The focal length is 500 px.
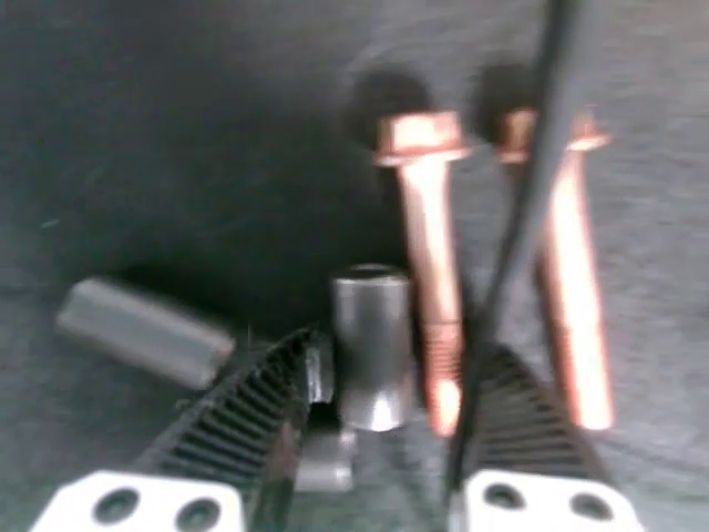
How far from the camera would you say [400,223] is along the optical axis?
0.377 ft

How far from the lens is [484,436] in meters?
0.088

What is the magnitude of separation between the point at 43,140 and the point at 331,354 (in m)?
0.084

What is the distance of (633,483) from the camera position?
0.126 metres

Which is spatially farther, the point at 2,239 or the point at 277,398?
the point at 2,239

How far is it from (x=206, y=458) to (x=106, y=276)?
0.062 meters

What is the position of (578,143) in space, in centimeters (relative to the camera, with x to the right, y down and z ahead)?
(4.3, -2.5, 10.2)

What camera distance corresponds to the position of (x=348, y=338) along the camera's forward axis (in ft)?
0.371

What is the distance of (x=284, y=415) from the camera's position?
9.7 centimetres

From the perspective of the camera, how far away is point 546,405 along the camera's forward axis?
0.315 feet

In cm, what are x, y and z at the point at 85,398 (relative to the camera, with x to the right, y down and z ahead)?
(-7.5, 3.5, 13.4)

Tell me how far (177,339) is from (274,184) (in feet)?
0.135

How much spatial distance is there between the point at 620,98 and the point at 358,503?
0.117 meters

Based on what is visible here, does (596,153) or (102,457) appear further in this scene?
(102,457)

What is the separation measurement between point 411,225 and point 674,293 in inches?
2.39

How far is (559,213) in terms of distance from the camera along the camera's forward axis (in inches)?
4.26

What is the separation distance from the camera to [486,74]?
0.343ft

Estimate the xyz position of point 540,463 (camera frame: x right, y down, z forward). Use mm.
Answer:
(28, 32, 82)

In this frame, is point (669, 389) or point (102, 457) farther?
point (102, 457)

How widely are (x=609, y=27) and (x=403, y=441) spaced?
0.344 ft

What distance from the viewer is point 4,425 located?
139 mm
